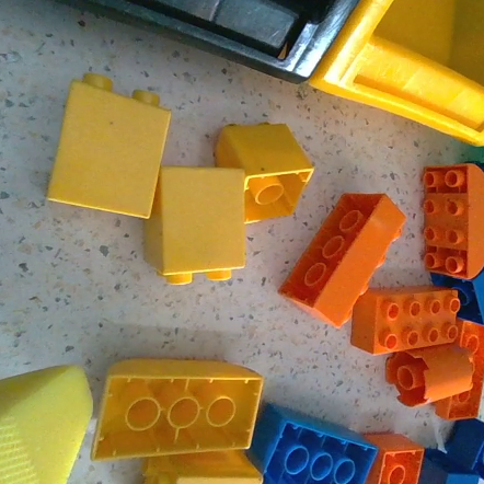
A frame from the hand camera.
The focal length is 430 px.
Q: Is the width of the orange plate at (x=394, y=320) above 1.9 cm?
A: Yes.
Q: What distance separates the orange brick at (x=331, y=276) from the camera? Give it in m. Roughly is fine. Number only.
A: 0.19
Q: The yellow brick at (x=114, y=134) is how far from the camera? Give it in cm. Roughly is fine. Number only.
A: 14
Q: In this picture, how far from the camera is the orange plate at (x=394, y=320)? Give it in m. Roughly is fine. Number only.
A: 0.23
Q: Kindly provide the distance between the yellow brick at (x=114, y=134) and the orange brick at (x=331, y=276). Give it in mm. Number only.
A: 104
